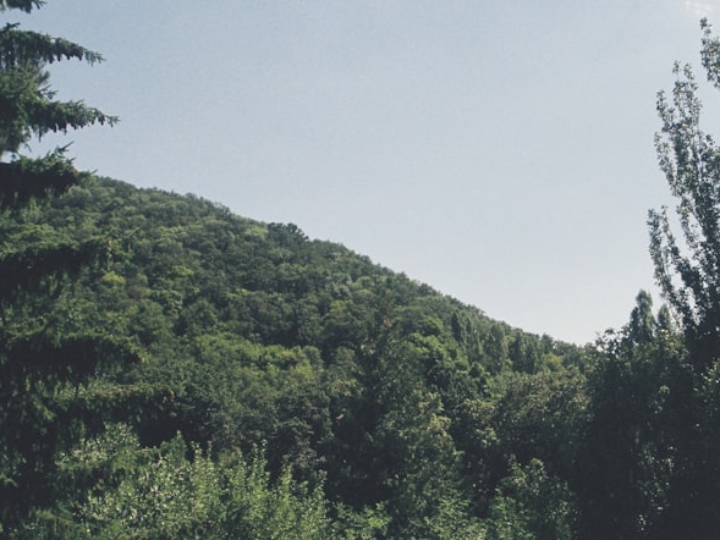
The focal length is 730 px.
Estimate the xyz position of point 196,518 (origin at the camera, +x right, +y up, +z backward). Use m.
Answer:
(-2.48, -3.81, -11.19)

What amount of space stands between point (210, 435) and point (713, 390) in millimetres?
35422

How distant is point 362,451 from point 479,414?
9251 millimetres

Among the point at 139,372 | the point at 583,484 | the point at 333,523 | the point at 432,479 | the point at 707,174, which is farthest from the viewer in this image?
the point at 139,372

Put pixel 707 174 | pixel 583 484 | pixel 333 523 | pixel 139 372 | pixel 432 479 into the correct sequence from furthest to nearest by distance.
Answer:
pixel 139 372, pixel 432 479, pixel 333 523, pixel 583 484, pixel 707 174

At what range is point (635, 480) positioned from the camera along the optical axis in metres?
13.7

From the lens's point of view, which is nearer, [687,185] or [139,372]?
[687,185]

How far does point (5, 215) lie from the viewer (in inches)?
386

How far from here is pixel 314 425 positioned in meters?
42.1

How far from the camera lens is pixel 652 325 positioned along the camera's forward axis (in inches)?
584

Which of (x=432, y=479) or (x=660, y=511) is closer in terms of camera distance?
(x=660, y=511)

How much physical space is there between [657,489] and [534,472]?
3777mm

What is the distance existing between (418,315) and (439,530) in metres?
43.9

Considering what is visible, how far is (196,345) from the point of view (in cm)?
5631

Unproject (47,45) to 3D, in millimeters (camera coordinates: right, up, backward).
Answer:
(-3844, 2758, -9580)

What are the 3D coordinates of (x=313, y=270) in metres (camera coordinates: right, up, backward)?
(-4.76, -0.17, -78.23)

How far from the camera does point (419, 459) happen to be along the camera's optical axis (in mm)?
34548

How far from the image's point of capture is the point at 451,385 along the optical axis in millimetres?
51218

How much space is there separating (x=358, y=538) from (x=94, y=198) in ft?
167

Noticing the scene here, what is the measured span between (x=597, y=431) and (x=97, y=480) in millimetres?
10177

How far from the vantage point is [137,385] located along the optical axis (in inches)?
379

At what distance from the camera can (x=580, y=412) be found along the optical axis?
16.7 meters

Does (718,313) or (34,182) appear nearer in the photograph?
(34,182)
